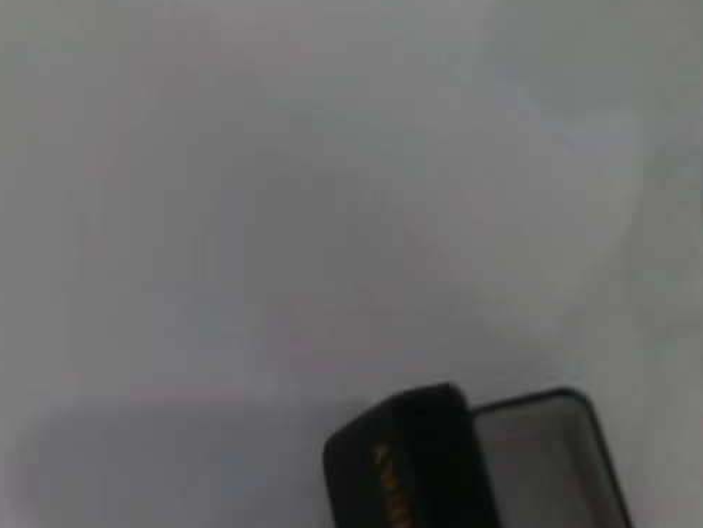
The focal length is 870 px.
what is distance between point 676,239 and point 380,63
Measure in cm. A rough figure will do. About 12 cm
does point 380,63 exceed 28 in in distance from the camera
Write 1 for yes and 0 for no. 0
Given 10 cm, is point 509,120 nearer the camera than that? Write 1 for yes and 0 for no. 0
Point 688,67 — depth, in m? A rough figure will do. About 0.31 m
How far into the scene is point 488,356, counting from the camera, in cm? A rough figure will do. About 28 cm
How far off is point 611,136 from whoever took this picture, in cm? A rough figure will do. About 30 cm
